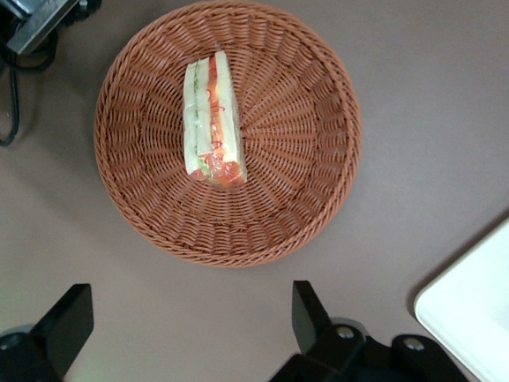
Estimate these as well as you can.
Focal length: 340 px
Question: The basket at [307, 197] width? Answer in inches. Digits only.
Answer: 11.4

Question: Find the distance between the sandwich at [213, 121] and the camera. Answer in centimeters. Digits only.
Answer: 32.0

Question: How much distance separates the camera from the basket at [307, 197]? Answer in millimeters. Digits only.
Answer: 412

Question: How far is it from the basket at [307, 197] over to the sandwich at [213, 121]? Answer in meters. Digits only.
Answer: 0.161

